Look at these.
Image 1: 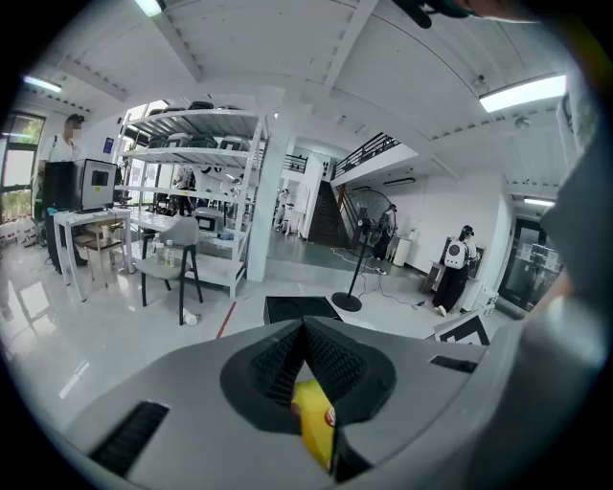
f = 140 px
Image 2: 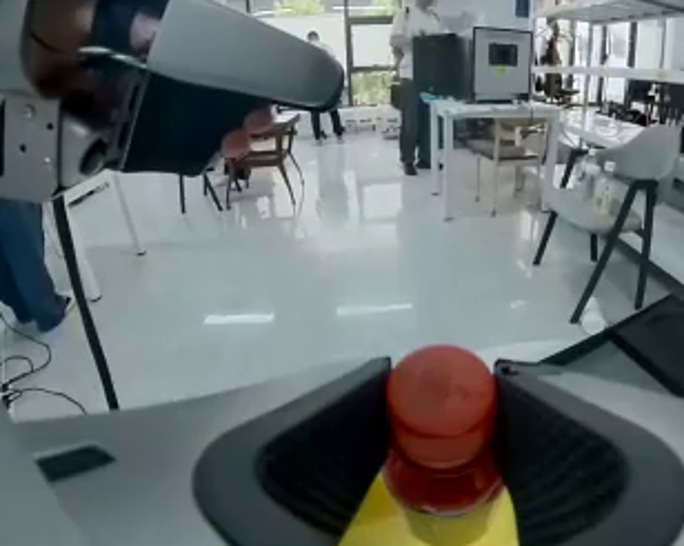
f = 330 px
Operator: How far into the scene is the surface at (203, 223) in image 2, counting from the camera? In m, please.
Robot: 2.66
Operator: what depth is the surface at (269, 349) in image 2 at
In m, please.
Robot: 1.51
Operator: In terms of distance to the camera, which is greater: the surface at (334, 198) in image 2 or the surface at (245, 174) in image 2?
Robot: surface at (245, 174) in image 2
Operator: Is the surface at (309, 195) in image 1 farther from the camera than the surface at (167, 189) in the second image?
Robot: Yes.
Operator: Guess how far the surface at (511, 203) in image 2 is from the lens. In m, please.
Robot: 2.24
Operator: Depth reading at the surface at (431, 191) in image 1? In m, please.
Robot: 2.99
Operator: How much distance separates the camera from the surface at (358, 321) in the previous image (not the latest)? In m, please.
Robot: 1.56
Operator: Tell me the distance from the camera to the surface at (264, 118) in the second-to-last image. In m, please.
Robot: 1.09
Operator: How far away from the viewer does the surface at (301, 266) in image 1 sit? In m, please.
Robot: 2.15
